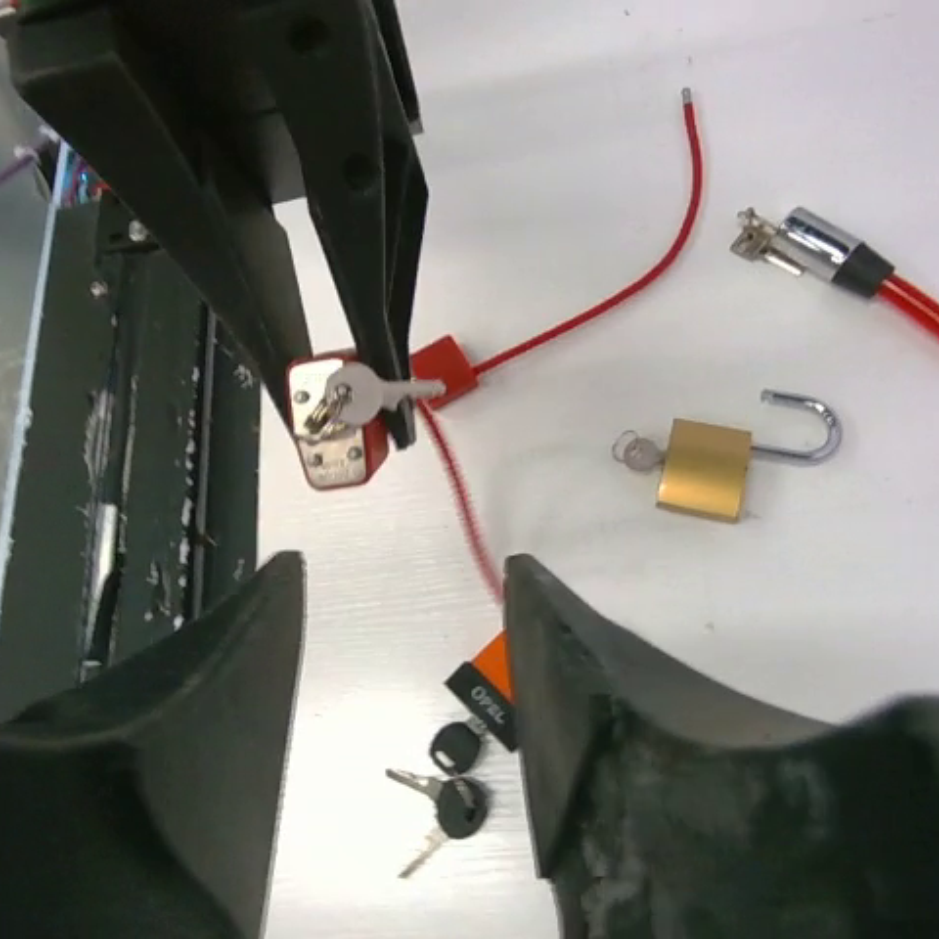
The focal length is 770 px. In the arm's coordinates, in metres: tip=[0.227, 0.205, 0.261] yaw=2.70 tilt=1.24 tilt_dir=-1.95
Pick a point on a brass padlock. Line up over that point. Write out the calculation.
Brass padlock: at (703, 460)
Where the gripper would land: (514, 694)
Error right in the image ≈ 0.102 m
Error up in the image ≈ 0.109 m
Image right, in the arm's axes = (cos(yaw), sin(yaw)) = (cos(2.70), sin(2.70)) = (-0.904, 0.427)
Image up, in the arm's axes = (-sin(yaw), cos(yaw)) = (-0.427, -0.904)
Move = error right · image right + error up · image up = 0.102 · (-0.904, 0.427) + 0.109 · (-0.427, -0.904) = (-0.139, -0.055) m
Goal = tip + move = (0.227, 0.205) + (-0.139, -0.055) = (0.088, 0.150) m
Length of the move = √((-0.139)² + (-0.055)²) = 0.149 m
Lined up to begin with (within 0.02 m)? 0.149 ≥ 0.02, so no
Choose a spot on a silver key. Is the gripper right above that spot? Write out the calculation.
Silver key: at (372, 396)
Where the gripper would land: (514, 694)
Error right in the image ≈ -0.013 m
Error up in the image ≈ 0.050 m
Image right, in the arm's axes = (cos(yaw), sin(yaw)) = (cos(2.70), sin(2.70)) = (-0.904, 0.427)
Image up, in the arm's axes = (-sin(yaw), cos(yaw)) = (-0.427, -0.904)
Move = error right · image right + error up · image up = -0.013 · (-0.904, 0.427) + 0.050 · (-0.427, -0.904) = (-0.010, -0.051) m
Goal = tip + move = (0.227, 0.205) + (-0.010, -0.051) = (0.217, 0.154) m
Length of the move = √((-0.010)² + (-0.051)²) = 0.052 m
Lined up (within 0.02 m)? 0.052 ≥ 0.02, so no
